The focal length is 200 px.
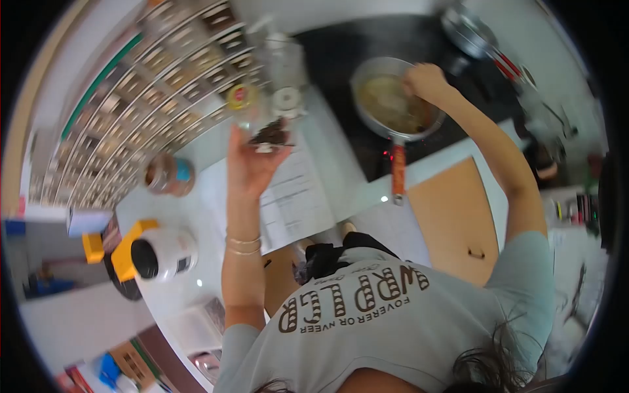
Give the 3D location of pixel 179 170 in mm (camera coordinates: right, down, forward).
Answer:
(-399, -102, 521)

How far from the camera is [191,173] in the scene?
57.4cm

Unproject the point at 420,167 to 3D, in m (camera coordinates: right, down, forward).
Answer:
(0.330, -0.107, 0.521)

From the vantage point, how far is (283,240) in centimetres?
55.8

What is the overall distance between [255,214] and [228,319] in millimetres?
210

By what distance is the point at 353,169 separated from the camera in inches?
21.66

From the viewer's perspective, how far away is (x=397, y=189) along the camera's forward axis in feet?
1.151

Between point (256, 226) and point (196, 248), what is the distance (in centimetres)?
41.5

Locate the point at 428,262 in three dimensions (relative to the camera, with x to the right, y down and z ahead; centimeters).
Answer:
(91.0, 44.8, 128.9)

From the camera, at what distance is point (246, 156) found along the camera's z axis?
0.994 ft

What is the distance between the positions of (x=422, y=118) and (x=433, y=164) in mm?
159

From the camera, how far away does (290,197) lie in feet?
1.828

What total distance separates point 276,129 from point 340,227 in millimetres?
1081

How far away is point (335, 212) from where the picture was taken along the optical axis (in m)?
0.546

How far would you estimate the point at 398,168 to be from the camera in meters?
0.358

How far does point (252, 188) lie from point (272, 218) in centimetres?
26.2

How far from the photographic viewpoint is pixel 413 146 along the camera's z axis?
428mm
